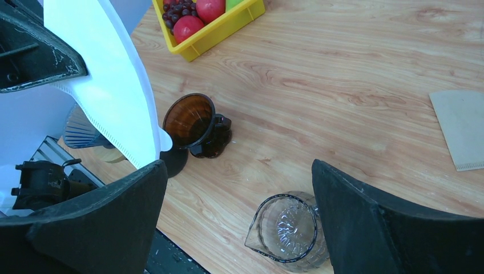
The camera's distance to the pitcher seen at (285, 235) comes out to twenty-nine centimetres.
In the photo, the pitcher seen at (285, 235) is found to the right of the gripper.
